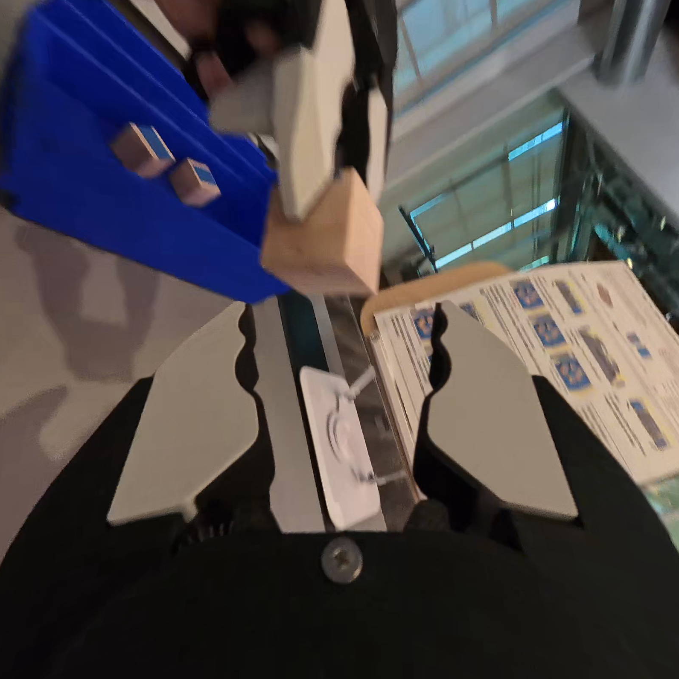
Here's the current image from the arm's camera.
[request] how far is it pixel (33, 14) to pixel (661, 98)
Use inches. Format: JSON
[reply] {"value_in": 145.9}
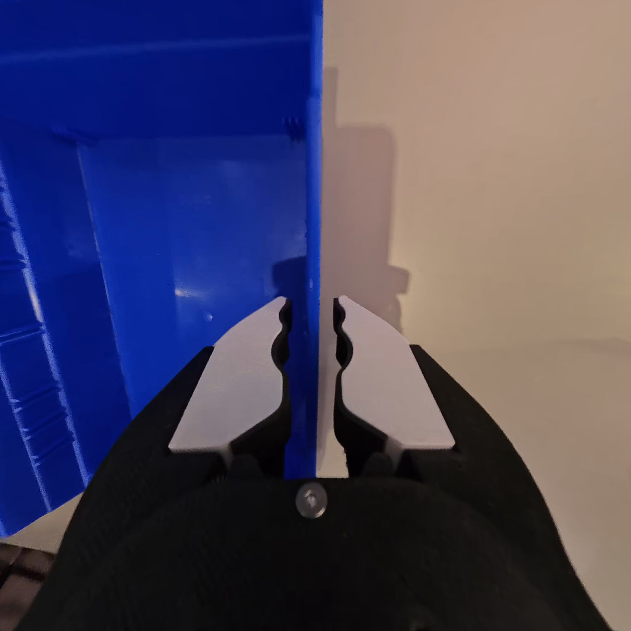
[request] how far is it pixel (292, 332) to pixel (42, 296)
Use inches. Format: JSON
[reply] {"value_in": 7.0}
